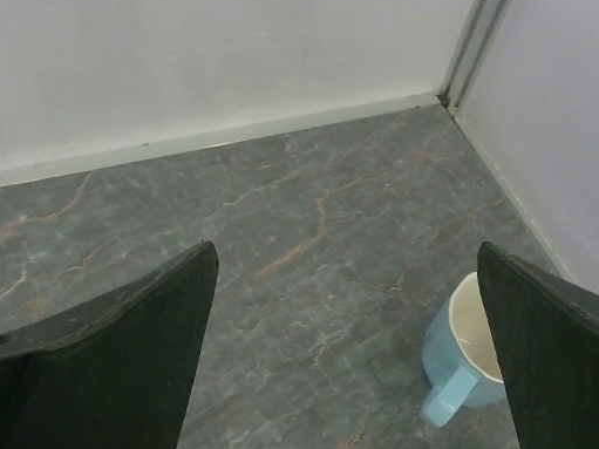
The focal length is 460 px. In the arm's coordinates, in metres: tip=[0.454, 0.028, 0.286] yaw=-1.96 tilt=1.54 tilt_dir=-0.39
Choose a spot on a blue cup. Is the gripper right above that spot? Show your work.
Blue cup: pixel (461, 364)
Going straight down, the gripper lands at: (308, 429)
Error right in the image ≈ 0.094 m
Error up in the image ≈ 0.021 m
Image right, in the arm's axes = (cos(yaw), sin(yaw)) = (cos(-1.96), sin(-1.96)) = (-0.379, -0.925)
Image up, in the arm's axes = (-sin(yaw), cos(yaw)) = (0.925, -0.379)
Move = error right × image right + error up × image up = 0.094 × (-0.379, -0.925) + 0.021 × (0.925, -0.379) = (-0.016, -0.095) m
Target = tip + move = (0.454, 0.028) + (-0.016, -0.095) = (0.438, -0.067) m
Length of the move = √((-0.016)² + (-0.095)²) = 0.096 m
Lined up (within 0.02 m)? 0.096 ≥ 0.02, so no
